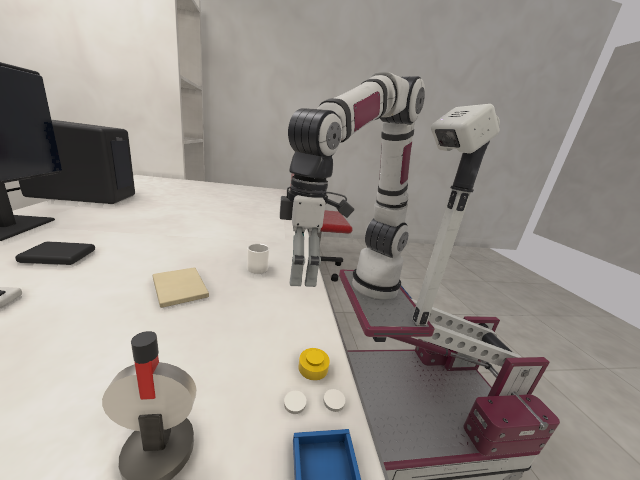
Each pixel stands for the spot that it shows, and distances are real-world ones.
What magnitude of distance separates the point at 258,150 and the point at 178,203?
1.685 meters

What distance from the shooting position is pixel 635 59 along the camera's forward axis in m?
4.111

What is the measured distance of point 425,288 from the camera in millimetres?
724

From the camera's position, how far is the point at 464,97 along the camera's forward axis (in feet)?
10.660

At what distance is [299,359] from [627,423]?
2100 millimetres

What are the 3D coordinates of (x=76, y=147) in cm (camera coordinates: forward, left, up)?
(134.7, 124.7, 47.4)

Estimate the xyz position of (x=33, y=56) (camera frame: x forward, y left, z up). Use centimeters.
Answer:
(190.4, 207.3, 132.8)

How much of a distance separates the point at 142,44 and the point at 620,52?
6850mm

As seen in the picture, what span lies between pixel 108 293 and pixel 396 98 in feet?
3.011

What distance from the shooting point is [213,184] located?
2.334 m

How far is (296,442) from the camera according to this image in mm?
432

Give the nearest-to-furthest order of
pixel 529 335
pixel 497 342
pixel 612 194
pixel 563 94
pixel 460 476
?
pixel 460 476, pixel 497 342, pixel 529 335, pixel 563 94, pixel 612 194

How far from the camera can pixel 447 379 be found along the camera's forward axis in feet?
4.204

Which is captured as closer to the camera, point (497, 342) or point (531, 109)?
point (497, 342)

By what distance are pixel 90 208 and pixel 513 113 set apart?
176.64 inches

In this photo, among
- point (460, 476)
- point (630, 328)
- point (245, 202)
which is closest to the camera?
point (460, 476)

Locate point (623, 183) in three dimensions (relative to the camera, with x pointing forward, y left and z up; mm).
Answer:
(4153, -4792, 892)

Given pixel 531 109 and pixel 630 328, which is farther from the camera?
pixel 531 109

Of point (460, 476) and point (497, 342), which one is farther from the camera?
point (497, 342)

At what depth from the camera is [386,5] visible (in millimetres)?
2783

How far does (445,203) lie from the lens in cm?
375.1

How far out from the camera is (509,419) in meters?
0.947

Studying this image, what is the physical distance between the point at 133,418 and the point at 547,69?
4.860m
